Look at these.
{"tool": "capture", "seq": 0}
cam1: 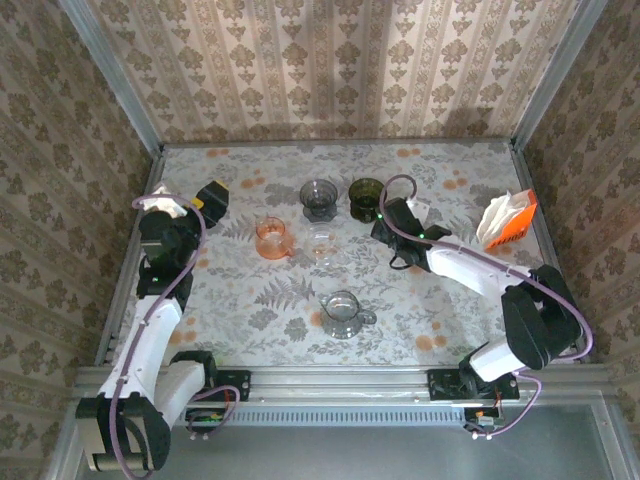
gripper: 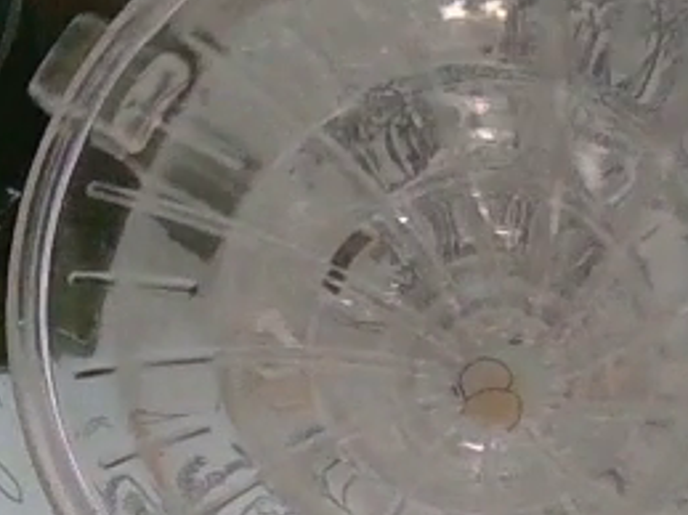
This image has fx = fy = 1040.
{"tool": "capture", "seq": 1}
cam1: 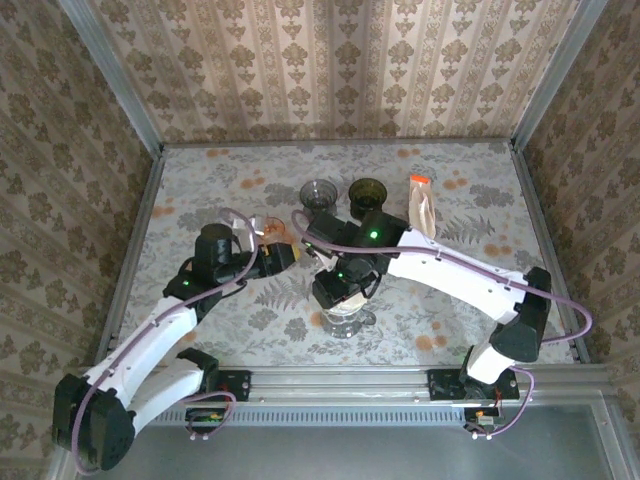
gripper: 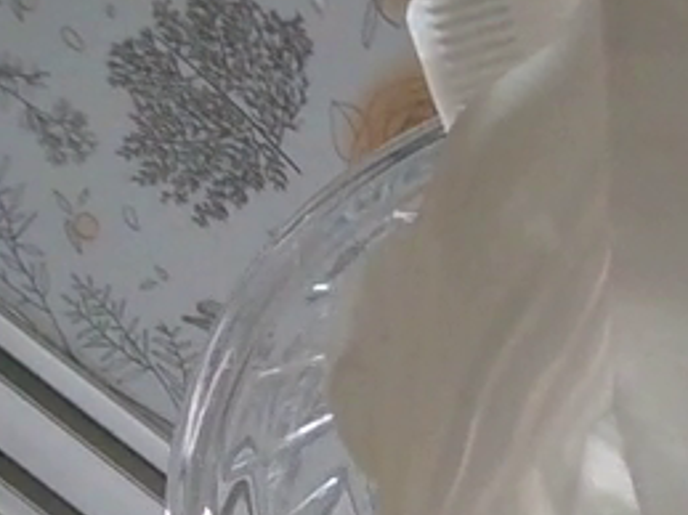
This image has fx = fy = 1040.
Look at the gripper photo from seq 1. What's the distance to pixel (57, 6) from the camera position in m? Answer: 0.291
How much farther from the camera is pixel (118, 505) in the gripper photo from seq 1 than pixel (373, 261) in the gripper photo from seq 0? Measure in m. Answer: 0.127
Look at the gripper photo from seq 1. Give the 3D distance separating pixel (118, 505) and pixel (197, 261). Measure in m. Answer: 0.083
